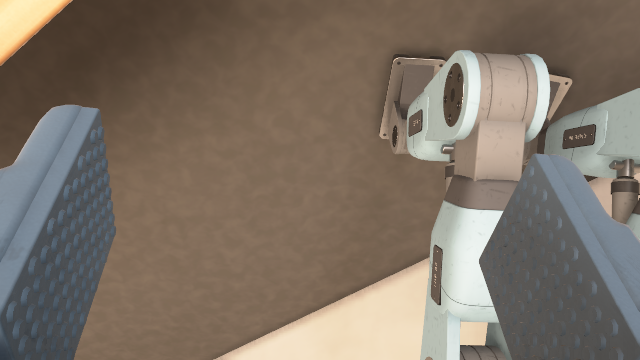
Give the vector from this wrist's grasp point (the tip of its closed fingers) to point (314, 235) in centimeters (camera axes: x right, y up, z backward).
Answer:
(-1.5, -16.2, -149.7)

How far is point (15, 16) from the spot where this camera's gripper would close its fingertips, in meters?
0.350

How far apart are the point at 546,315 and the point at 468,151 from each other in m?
0.711

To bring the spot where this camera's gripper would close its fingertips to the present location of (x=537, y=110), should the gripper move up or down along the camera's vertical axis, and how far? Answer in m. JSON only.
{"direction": "up", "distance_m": 0.099}

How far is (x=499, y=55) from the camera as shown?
30.72 inches

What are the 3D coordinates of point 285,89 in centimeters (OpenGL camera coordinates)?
(-8.2, 21.4, -129.6)

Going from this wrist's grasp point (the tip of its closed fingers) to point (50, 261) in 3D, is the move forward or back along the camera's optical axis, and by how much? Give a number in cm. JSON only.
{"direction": "back", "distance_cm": 4.0}

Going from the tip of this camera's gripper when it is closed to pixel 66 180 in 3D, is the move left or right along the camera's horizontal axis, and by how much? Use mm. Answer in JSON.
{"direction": "left", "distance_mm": 43}

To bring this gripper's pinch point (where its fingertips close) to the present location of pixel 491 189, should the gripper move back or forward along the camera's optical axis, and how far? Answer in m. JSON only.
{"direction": "forward", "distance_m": 0.633}

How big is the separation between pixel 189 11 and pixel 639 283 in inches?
46.39

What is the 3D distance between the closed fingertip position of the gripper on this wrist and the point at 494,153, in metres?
0.684

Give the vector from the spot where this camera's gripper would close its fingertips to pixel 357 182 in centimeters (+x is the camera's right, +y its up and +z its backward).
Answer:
(10.4, -0.3, -136.6)

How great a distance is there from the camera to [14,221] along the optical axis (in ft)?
0.280

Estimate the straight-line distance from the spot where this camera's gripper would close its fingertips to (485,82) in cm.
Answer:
66.9

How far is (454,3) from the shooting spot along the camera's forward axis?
117.4 cm

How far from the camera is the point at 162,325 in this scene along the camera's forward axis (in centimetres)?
189.3

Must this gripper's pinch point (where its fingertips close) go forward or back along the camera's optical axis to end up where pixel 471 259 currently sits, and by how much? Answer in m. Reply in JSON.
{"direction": "forward", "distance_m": 0.608}

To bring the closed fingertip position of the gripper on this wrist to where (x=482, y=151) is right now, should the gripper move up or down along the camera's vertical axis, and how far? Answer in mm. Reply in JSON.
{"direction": "up", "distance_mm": 43}

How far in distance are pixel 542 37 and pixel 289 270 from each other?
0.986m

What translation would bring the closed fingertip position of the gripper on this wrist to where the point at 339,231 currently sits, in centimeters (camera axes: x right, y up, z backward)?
(5.9, -14.9, -149.0)
